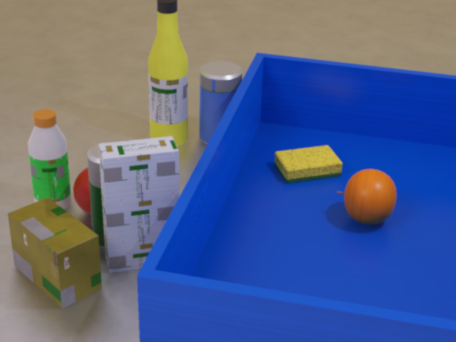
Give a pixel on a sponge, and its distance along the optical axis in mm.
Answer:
(308, 164), 1227 mm

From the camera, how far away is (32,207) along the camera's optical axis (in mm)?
1016

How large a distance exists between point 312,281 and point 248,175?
0.854 ft

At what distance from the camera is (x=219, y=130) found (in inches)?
43.84

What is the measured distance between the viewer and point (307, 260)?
3.499 ft

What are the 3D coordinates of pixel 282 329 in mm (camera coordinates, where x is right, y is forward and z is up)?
(54, 834, -158)

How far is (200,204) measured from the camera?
3.362 ft

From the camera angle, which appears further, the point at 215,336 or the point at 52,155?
the point at 52,155

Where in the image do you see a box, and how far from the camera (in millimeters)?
[136,197], 991 millimeters

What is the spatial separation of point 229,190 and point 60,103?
403mm

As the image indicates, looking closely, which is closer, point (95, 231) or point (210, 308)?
point (210, 308)

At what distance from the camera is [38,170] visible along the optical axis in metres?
1.120

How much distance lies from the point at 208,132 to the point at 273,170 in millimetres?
128

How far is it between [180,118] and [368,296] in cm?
44.5

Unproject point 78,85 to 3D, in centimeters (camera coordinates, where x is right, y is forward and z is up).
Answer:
(-26.9, 150.4, 15.4)

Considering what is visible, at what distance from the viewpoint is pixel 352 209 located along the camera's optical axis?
1.110 m

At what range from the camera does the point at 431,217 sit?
3.799ft

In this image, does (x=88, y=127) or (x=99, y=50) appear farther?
(x=99, y=50)

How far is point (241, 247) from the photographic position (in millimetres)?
1087
